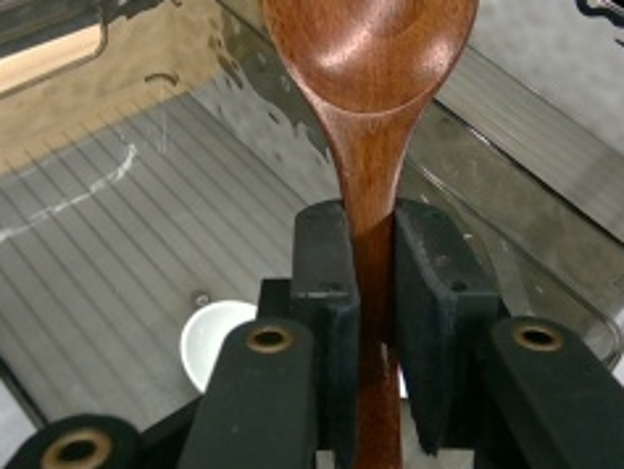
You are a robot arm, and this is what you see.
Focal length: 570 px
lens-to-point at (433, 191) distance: 21.8 cm
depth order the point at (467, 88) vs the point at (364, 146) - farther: the point at (467, 88)
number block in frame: NO
